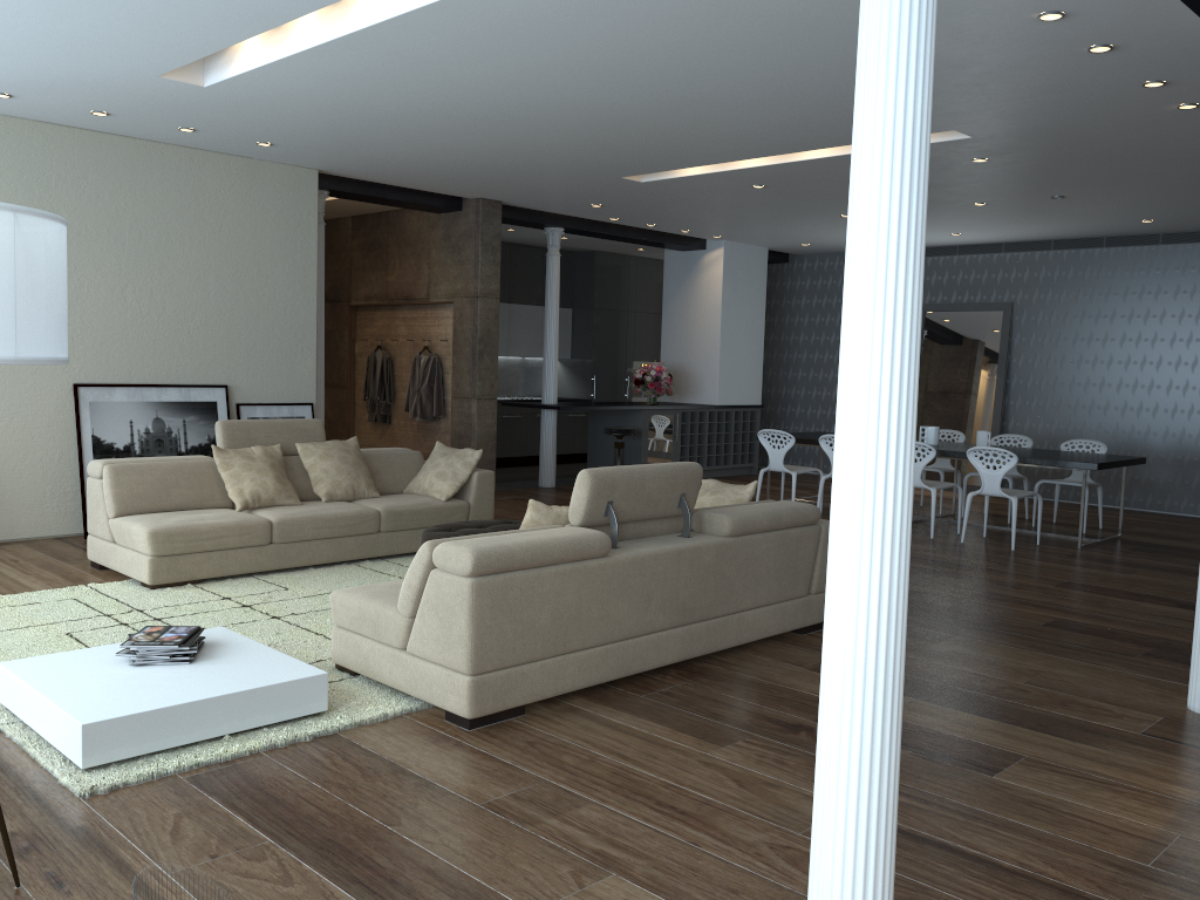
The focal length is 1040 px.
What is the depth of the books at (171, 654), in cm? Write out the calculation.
Edges: (129, 656), (204, 644)
Actual size ≈ 30.2 cm
Size in the image = √((204 − 129)² + (656 − 644)²) = 76 px
Depth = focal length × actual size / size in the image = 1040 × 30.2 / 76 = 413.3 cm
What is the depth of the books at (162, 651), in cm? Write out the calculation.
Edges: (129, 655), (204, 643)
Actual size ≈ 30.3 cm
Size in the image = √((204 − 129)² + (655 − 643)²) = 76 px
Depth = focal length × actual size / size in the image = 1040 × 30.3 / 76 = 414.6 cm
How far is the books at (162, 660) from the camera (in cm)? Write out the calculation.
Edges: (130, 661), (193, 658)
Actual size ≈ 25.3 cm
Size in the image = √((193 − 130)² + (661 − 658)²) = 63 px
Depth = focal length × actual size / size in the image = 1040 × 25.3 / 63 = 417.7 cm
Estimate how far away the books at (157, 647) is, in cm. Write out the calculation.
Edges: (128, 653), (203, 637)
Actual size ≈ 30.8 cm
Size in the image = √((203 − 128)² + (653 − 637)²) = 77 px
Depth = focal length × actual size / size in the image = 1040 × 30.8 / 77 = 416.0 cm
